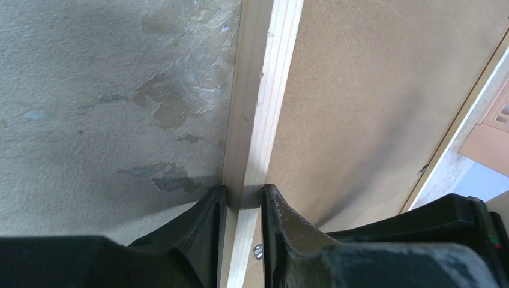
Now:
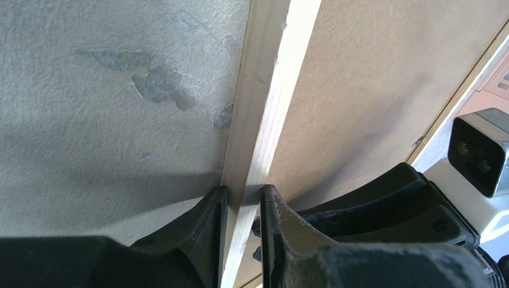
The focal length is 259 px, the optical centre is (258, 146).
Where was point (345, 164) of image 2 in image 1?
[342, 209]
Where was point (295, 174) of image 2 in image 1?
hidden
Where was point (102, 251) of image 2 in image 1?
on the gripper
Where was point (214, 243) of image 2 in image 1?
on the gripper
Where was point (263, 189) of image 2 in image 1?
on the gripper
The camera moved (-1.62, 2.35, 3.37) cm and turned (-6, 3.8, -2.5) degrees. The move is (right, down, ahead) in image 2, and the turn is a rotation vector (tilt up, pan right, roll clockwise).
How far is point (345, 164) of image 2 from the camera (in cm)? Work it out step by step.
Same point in image 1: (342, 209)
Lens distortion: small
With the camera's turn undone = (342, 209) rotated by (6, -3.8, 2.5) degrees = (320, 183)
Shift in x = 320 - 345 = -25 px
Pixels from centre = 320 - 258 = 62 px
Depth = (focal length * move right - pixels from centre * move ahead) / shift = (259 * (-1.62) - 62 * 3.37) / (-25) = (-419.58 - 208.94) / (-25) = -628.52 / (-25) = 25.1 cm
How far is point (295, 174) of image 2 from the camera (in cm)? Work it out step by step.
Same point in image 1: hidden, so can't triangulate
Depth ~ 19.4 cm
